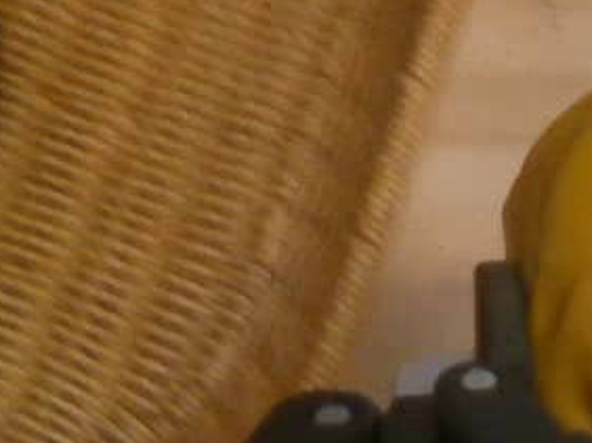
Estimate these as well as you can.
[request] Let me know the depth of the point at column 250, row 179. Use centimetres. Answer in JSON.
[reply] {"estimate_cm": 40.9}
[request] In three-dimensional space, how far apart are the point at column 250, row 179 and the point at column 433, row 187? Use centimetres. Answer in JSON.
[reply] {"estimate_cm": 5.9}
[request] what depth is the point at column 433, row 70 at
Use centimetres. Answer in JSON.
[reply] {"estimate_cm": 32.4}
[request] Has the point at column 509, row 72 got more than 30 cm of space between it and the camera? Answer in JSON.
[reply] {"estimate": true}
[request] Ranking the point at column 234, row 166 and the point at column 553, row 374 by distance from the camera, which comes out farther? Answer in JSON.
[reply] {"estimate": "point at column 234, row 166"}
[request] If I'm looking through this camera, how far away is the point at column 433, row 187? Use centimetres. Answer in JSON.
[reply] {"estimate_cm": 39.7}
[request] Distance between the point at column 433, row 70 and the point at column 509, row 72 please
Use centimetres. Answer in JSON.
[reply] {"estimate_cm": 7.7}
